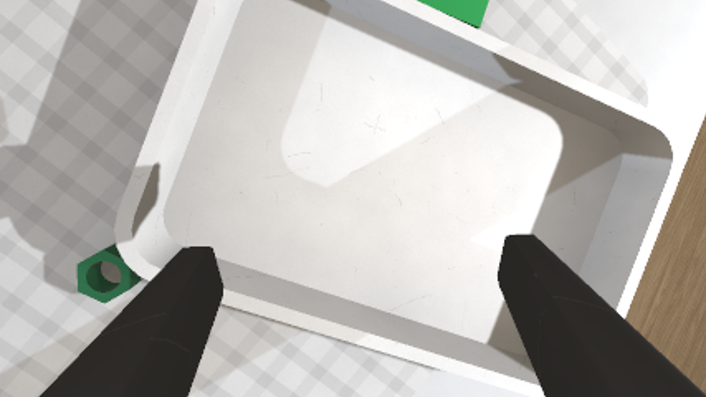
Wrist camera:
The gripper-frame move from the fingertips to the nut seen at (x=96, y=278) is 10.9 centimeters to the left, 4.8 centimeters down and 4.6 centimeters forward.
To grasp the tray seen at (x=386, y=164), the jaws have to slide right.
Aligning the claw with the point at (x=594, y=270) in the tool frame takes 11.3 centimeters to the right and 6.3 centimeters down.
From the fingertips, the distance to the point at (x=98, y=260) comes to 12.0 centimeters.
